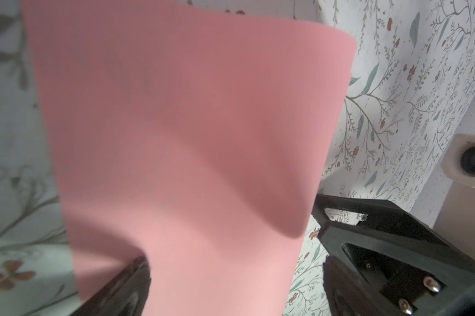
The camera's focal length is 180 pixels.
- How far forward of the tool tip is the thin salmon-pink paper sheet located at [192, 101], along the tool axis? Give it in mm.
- 23mm
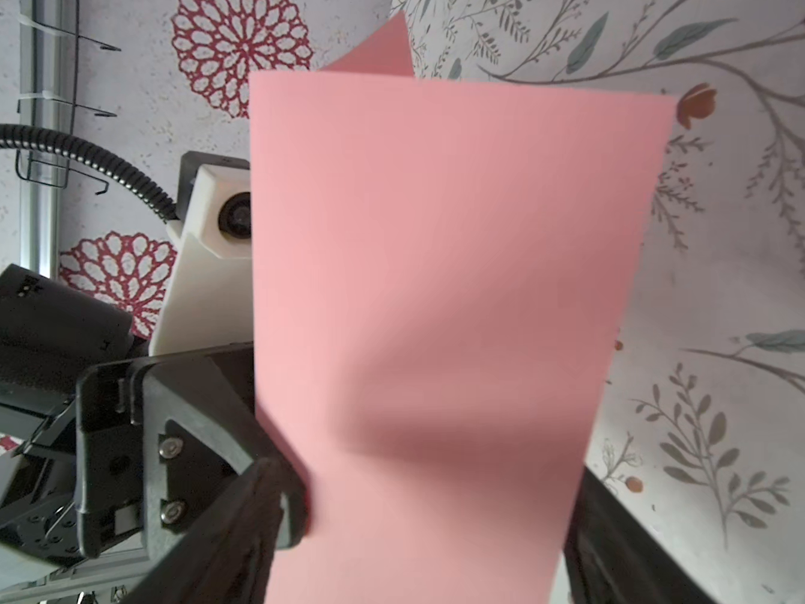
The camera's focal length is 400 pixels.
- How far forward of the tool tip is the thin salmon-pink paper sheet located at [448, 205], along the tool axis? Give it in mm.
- 6mm
